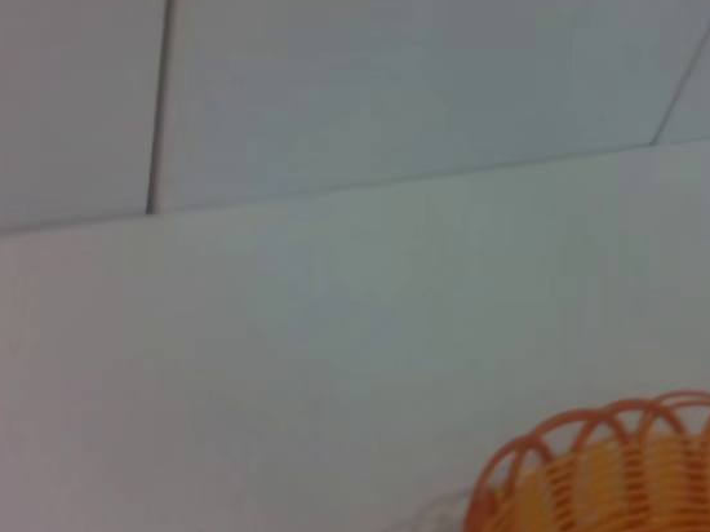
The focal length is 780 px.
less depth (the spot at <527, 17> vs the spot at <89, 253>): The spot at <89, 253>.
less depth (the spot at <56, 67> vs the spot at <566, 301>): The spot at <56, 67>.
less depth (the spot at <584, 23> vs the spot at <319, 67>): The spot at <319, 67>.
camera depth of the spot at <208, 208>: 14.9 inches.
